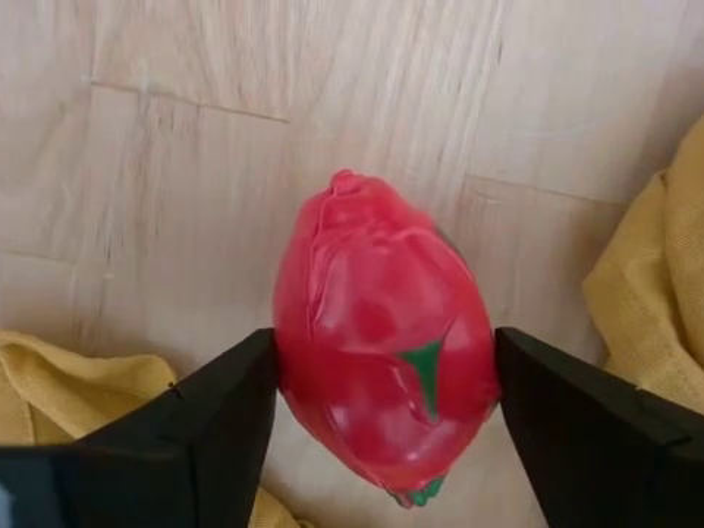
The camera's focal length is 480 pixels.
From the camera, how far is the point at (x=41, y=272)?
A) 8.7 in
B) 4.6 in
B
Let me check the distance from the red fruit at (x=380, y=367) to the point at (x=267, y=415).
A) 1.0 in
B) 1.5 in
A
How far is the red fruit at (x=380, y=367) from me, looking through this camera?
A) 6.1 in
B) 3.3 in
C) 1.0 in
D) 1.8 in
B
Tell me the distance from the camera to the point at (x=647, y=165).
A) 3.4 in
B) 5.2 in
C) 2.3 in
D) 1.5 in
B
